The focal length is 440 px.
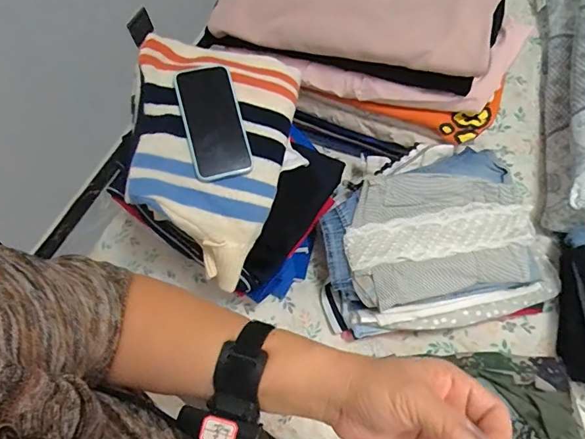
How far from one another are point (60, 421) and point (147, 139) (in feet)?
1.564

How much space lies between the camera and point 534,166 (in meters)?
0.950

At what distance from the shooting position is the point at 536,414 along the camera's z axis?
73.3 cm

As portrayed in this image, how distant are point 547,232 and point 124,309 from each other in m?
0.860

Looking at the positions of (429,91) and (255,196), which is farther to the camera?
(429,91)

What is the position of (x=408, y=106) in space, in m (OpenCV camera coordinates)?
(0.208, -0.204, 0.809)

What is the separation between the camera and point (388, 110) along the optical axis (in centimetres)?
82.9

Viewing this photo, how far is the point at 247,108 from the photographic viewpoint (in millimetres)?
656

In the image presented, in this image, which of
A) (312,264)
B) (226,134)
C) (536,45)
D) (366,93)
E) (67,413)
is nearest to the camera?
(67,413)

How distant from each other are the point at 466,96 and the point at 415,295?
34.8 centimetres

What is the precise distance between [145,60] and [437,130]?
1.717 ft

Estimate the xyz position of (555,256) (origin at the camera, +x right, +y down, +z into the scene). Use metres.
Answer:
(0.522, 0.074, 0.900)

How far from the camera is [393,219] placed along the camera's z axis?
2.649 ft

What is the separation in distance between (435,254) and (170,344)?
559 millimetres

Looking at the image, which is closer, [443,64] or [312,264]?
[443,64]

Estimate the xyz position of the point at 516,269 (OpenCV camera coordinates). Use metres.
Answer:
(0.380, 0.084, 0.765)

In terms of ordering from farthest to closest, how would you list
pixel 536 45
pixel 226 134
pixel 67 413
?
pixel 536 45 > pixel 226 134 > pixel 67 413

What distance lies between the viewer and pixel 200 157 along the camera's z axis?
2.035 ft

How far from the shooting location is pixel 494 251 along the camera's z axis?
78.3 cm

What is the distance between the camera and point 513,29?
0.790m

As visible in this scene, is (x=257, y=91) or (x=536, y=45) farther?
(x=536, y=45)

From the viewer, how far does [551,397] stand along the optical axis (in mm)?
740

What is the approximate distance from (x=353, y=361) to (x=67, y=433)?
187 millimetres
